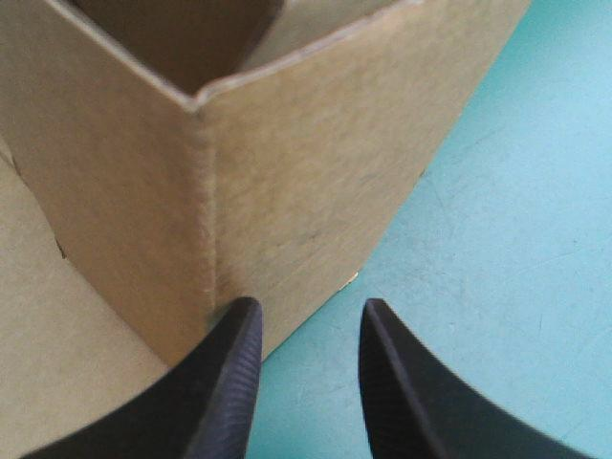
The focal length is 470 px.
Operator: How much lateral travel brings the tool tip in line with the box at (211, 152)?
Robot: Left 1.5 centimeters.
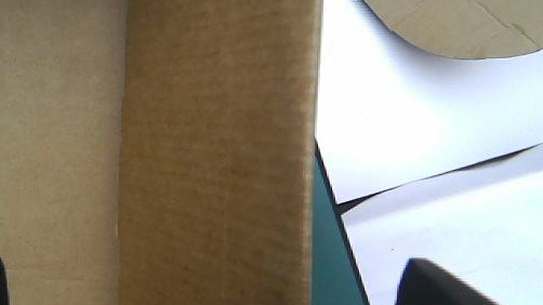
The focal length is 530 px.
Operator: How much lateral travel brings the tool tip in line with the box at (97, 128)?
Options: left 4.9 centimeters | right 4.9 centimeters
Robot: left 4.9 centimeters
